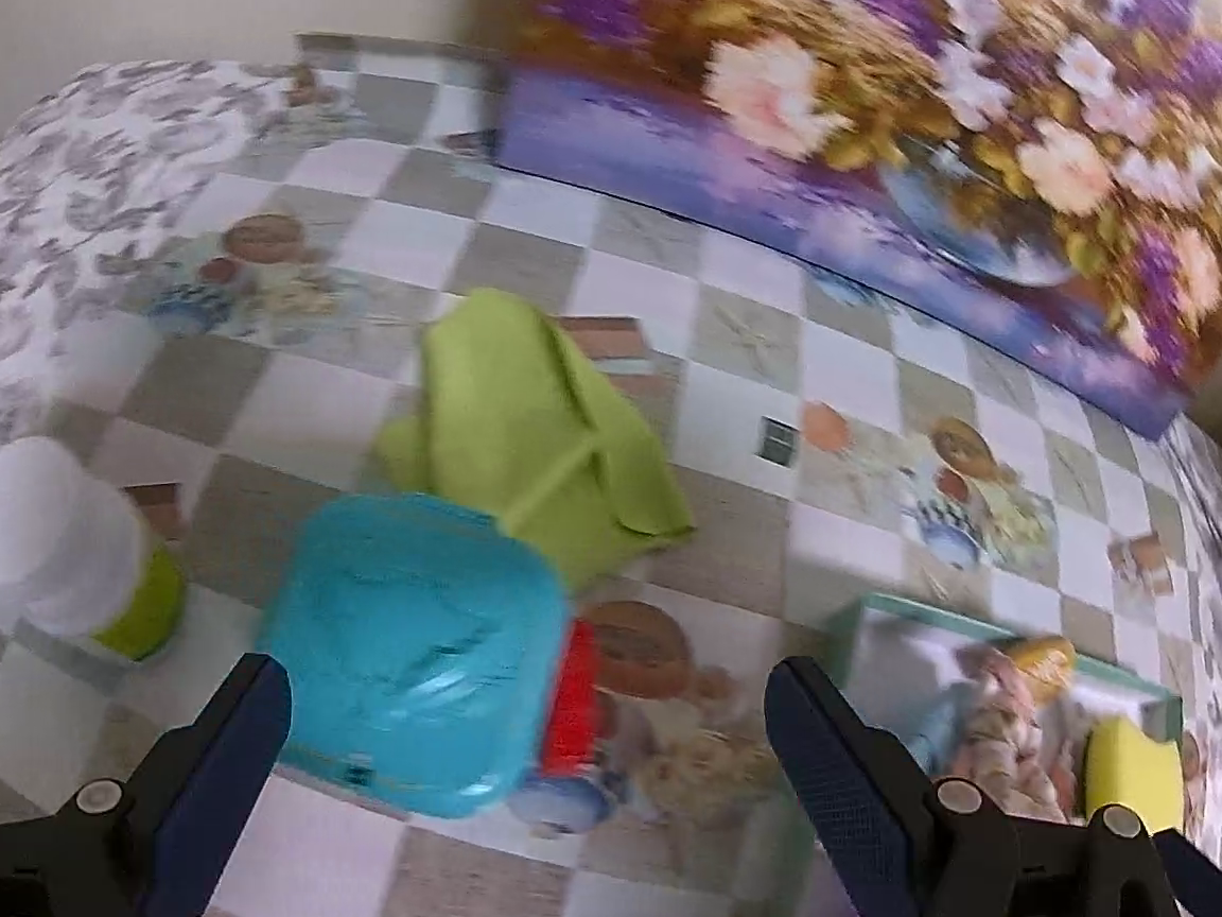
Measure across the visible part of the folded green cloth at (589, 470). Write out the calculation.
True size ≈ 14.4 cm
Endpoints: (419, 372), (692, 530)
Apparent size = √((692 - 419)² + (530 - 372)²) = 315 px
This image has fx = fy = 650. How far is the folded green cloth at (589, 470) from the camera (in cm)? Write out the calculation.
Depth = focal length × true size / apparent size = 650 × 14.4 / 315 = 29.7 cm
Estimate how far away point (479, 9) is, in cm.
39.0
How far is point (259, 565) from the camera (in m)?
0.26
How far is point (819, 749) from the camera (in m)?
0.09
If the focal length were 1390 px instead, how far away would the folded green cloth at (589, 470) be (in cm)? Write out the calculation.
Depth = focal length × true size / apparent size = 1390 × 14.4 / 315 = 63.5 cm
